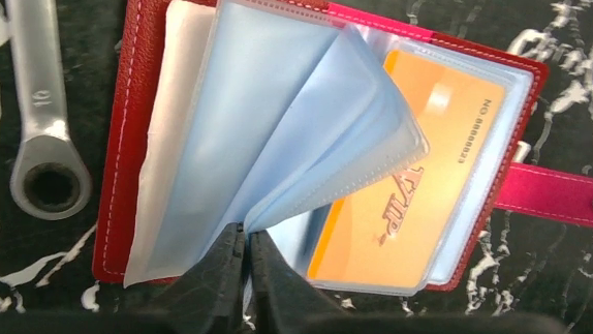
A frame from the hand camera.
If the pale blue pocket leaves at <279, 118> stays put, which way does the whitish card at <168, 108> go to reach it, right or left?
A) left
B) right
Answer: B)
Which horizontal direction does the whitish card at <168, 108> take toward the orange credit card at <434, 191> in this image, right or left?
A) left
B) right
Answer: B)
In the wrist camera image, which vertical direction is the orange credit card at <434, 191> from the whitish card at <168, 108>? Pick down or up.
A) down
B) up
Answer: A)
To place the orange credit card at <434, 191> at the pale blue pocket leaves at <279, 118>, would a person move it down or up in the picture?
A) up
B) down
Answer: A)
